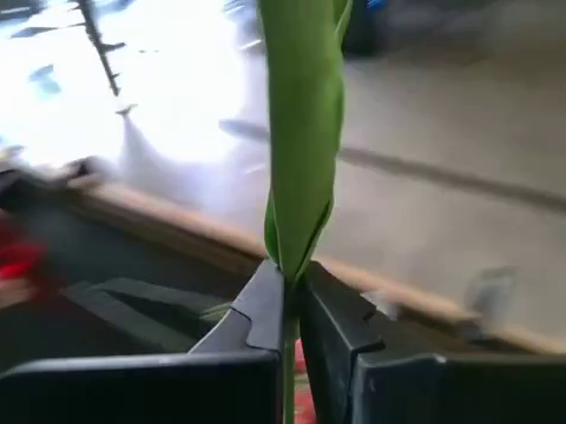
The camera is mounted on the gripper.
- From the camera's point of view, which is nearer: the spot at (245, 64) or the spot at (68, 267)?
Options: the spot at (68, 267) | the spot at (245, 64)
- the spot at (68, 267)
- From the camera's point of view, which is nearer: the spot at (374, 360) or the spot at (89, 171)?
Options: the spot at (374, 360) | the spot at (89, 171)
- the spot at (374, 360)
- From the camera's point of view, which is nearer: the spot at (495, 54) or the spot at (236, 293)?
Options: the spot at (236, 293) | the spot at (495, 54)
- the spot at (236, 293)
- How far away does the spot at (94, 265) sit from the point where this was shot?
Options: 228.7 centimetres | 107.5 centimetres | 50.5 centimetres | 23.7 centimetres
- 50.5 centimetres
